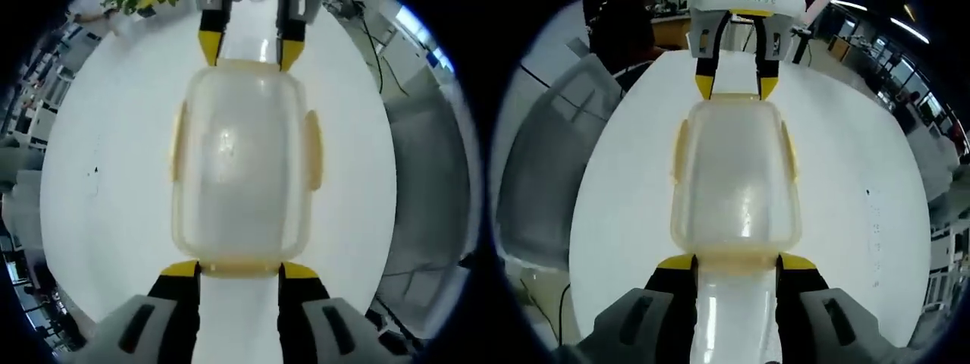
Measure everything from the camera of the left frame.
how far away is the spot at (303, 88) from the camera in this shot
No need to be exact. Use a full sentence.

From where the picture was taken, the spot at (303, 88) is about 0.22 meters away.

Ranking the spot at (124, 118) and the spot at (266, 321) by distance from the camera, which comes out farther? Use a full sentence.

Out of the spot at (124, 118) and the spot at (266, 321), the one further from the camera is the spot at (124, 118).

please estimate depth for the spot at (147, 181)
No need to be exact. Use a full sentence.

The spot at (147, 181) sits 0.22 meters from the camera.

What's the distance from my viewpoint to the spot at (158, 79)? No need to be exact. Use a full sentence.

From where the picture was taken, the spot at (158, 79) is about 0.24 meters away.

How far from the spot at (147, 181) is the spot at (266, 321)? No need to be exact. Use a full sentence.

Measured point to point, the spot at (266, 321) and the spot at (147, 181) are 0.30 meters apart.

